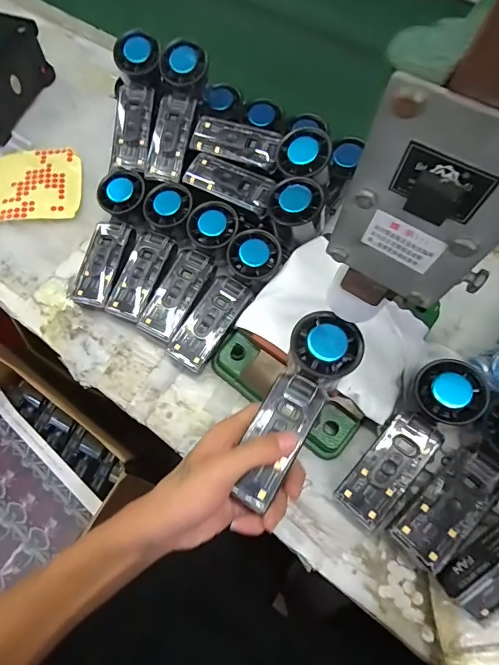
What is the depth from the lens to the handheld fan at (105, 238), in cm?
46.8
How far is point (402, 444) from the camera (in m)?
0.342
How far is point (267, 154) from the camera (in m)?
0.423
